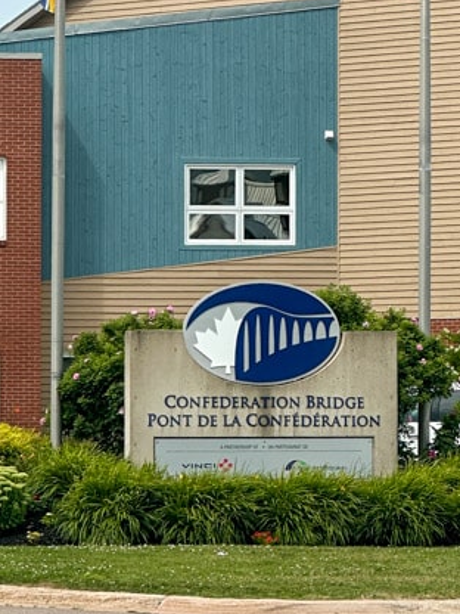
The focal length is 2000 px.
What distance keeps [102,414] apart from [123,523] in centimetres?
628

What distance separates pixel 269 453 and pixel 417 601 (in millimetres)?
5992

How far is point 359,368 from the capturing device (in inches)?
862

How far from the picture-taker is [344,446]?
21.7 m

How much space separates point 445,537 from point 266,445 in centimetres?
245

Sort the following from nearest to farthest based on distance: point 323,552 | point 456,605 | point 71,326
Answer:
point 456,605
point 323,552
point 71,326

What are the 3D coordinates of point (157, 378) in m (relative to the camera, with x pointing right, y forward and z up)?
(-0.79, 21.73, -0.77)

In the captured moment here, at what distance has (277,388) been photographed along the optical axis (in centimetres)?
2178

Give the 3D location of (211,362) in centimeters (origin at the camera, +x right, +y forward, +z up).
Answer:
(-20, 2182, -60)

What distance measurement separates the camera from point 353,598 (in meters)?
15.8

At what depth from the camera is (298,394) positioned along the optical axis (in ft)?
71.4

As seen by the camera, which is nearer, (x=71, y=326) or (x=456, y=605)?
(x=456, y=605)

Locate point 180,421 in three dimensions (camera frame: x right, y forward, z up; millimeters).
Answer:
(-531, 21639, -1232)

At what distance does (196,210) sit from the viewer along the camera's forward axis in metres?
35.6

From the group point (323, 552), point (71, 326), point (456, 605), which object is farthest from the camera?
point (71, 326)

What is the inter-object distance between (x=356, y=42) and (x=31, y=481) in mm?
17328

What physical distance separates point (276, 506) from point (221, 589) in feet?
13.3

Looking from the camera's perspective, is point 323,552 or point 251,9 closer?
point 323,552

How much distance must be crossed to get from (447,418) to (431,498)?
16.4 feet

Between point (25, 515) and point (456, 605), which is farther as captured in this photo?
point (25, 515)

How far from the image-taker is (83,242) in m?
35.5

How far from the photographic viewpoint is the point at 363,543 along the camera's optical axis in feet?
65.7

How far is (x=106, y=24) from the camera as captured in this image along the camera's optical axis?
36.0 meters
